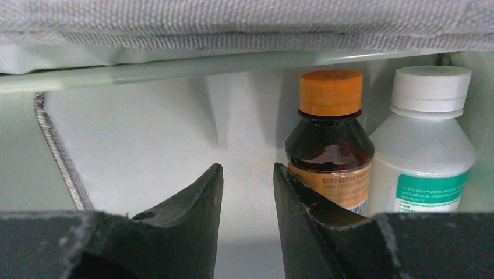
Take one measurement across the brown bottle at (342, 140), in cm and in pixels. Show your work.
Real size ≈ 3.9 cm
Opposite edges: (292, 133), (373, 145)
Size in pixels = √((373 - 292)² + (145 - 133)²) = 82 px
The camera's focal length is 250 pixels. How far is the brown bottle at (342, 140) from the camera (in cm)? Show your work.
Depth = focal length × real size / size in pixels = 250 × 3.9 / 82 = 11.9 cm
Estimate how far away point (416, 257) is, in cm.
3.1
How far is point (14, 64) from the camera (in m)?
0.066
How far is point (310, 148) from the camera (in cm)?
12.0
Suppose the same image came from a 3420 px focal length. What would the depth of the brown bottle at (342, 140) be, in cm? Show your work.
Depth = focal length × real size / size in pixels = 3420 × 3.9 / 82 = 162.7 cm
